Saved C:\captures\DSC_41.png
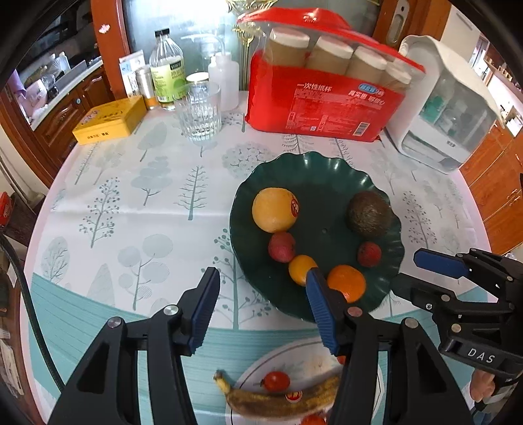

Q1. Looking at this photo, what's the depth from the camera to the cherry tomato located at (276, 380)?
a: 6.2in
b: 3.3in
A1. a

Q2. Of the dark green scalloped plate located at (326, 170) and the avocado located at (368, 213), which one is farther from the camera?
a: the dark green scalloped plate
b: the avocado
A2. a

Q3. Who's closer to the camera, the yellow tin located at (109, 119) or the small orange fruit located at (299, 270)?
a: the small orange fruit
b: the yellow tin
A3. a

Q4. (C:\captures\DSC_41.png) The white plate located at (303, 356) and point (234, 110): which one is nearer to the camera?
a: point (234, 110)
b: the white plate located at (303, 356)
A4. b

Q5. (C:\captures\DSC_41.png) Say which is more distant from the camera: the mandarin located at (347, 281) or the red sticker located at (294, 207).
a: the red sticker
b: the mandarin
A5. a

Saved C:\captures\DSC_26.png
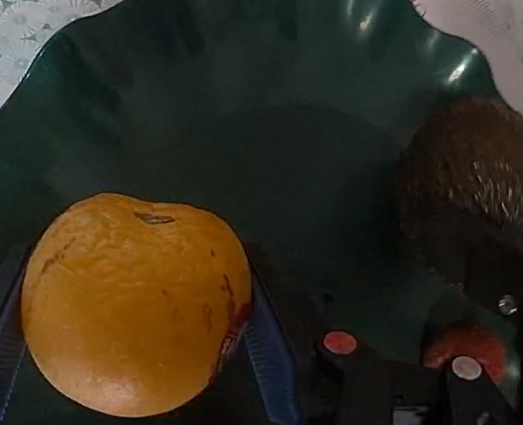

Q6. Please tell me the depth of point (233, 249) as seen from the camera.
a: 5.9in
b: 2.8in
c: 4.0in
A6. c

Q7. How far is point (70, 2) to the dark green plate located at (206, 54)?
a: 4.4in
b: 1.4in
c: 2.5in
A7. c

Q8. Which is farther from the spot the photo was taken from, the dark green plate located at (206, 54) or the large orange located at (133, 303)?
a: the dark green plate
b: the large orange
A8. a

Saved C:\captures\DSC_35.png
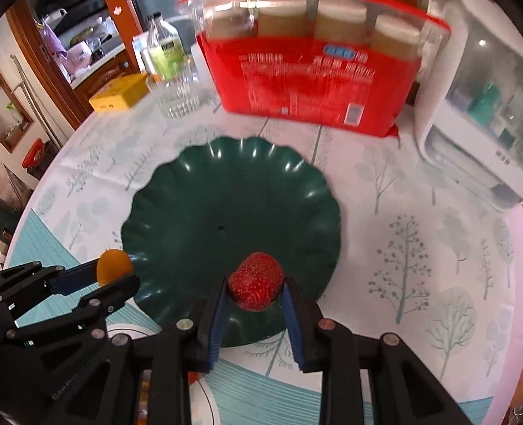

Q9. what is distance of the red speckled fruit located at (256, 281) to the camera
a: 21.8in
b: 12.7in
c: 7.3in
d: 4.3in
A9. d

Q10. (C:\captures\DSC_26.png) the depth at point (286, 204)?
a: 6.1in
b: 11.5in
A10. a

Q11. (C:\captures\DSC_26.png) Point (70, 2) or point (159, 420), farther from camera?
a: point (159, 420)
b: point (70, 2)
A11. b

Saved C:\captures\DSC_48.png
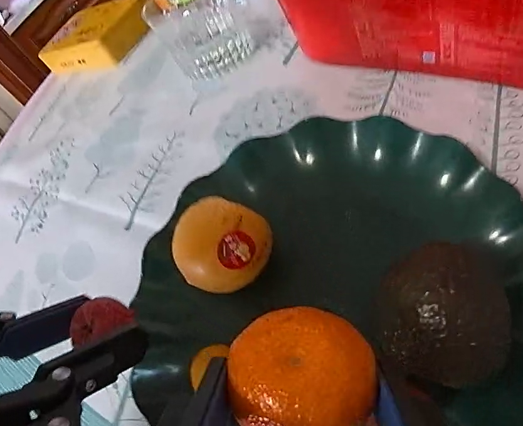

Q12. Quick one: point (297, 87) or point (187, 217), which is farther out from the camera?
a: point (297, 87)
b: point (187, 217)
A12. a

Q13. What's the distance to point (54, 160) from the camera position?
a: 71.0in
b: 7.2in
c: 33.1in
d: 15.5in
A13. d

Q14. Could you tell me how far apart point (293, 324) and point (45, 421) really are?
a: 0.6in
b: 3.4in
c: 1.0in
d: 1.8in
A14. b

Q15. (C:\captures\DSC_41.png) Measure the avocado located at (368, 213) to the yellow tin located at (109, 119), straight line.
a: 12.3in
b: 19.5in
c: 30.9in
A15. b

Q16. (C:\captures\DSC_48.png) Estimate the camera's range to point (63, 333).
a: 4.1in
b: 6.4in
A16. b

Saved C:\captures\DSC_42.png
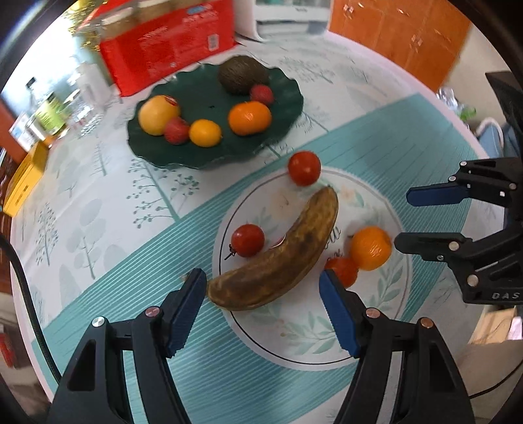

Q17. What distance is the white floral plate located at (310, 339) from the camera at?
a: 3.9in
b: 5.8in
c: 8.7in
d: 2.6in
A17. b

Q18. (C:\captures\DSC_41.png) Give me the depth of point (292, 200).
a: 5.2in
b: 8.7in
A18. b

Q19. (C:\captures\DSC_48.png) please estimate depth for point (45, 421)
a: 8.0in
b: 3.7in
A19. b

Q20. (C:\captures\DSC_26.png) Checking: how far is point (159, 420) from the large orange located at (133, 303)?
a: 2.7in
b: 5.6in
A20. a

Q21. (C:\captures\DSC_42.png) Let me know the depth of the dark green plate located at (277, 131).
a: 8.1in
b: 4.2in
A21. a

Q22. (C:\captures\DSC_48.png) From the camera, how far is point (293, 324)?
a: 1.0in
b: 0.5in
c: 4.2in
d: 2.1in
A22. c

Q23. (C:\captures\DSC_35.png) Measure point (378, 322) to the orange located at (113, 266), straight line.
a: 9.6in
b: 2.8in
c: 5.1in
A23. a

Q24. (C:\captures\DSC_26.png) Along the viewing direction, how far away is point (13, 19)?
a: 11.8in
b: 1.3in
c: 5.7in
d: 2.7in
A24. c

